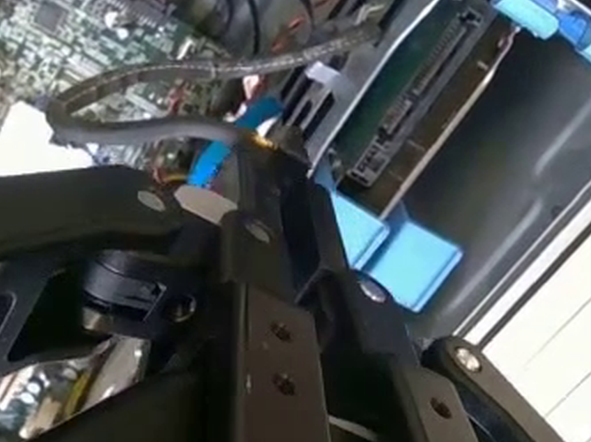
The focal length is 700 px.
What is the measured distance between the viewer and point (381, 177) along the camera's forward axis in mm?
205

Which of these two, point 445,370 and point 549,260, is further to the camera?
point 549,260

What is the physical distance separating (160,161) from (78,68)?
0.058 meters

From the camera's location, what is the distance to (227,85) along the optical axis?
0.330 metres

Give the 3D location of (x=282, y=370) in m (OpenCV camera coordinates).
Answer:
(-0.002, 0.018, 0.087)

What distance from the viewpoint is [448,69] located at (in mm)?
193

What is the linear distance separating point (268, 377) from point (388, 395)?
23 millimetres

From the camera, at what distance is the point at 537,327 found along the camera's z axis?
432 millimetres

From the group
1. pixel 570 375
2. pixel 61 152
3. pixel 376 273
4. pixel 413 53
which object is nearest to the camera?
pixel 413 53

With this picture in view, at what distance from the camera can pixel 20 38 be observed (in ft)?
1.048

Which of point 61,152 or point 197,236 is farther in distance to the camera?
point 61,152

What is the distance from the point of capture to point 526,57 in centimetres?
28.2

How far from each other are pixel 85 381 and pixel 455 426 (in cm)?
33.7

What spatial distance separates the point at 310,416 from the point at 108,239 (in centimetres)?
3.9

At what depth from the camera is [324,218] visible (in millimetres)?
148

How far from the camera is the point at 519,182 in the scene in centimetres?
24.7

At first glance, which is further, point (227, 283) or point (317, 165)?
point (317, 165)

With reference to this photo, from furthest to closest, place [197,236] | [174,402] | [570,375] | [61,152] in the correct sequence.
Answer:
[570,375]
[61,152]
[197,236]
[174,402]

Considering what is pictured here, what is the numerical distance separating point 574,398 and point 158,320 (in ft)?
1.354

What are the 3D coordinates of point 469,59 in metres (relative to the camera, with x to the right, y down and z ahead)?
(0.047, -0.044, 0.193)

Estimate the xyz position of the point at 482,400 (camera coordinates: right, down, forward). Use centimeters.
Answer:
(2.9, 2.8, 11.2)

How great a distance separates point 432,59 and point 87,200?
0.396ft

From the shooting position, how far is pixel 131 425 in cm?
7.7
